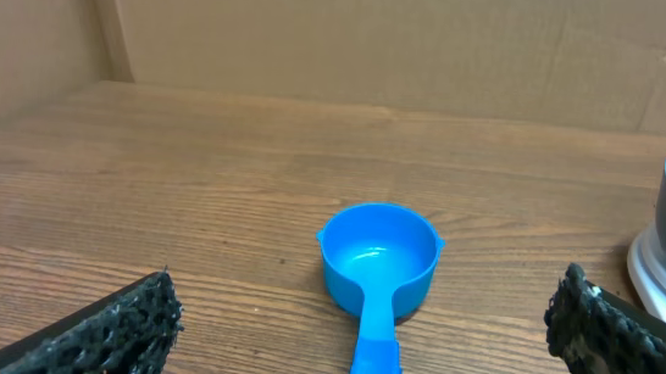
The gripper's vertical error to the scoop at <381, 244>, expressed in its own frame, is 14.3cm down.
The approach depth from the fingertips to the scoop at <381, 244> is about 19.8cm.
